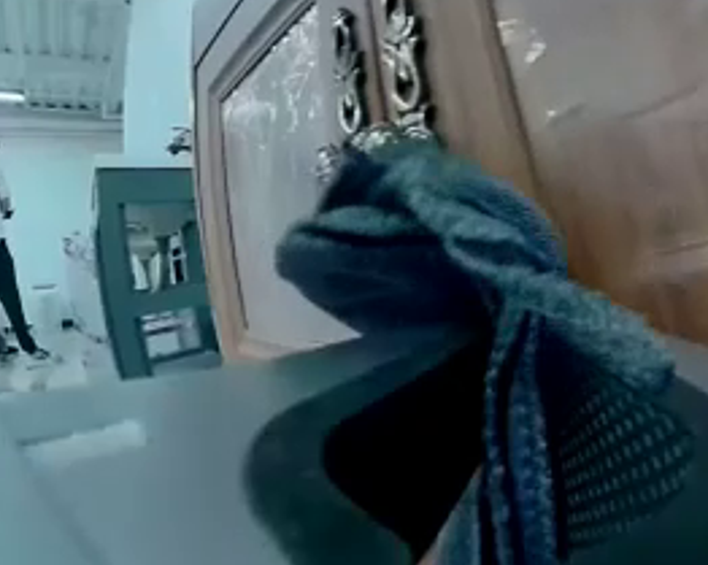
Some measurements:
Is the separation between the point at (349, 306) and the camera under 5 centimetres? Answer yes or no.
No
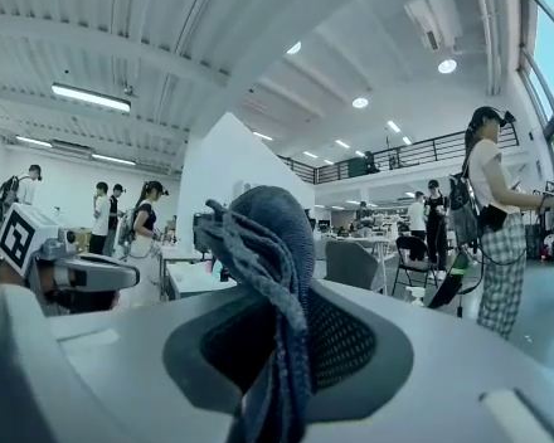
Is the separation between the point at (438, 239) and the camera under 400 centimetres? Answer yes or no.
Yes
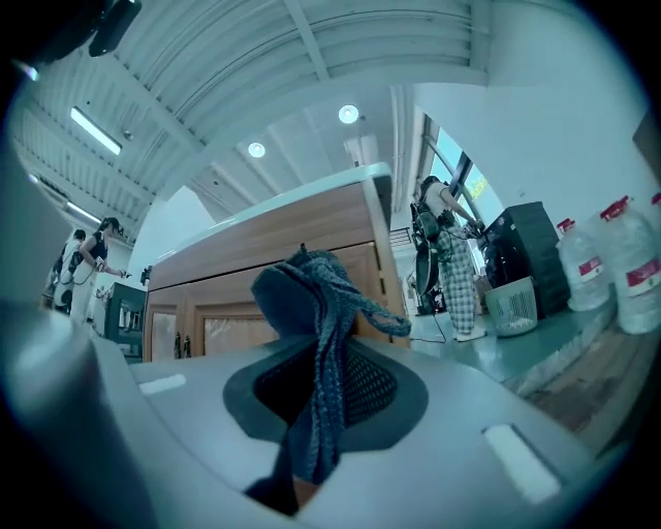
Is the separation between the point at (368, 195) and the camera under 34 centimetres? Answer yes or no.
Yes
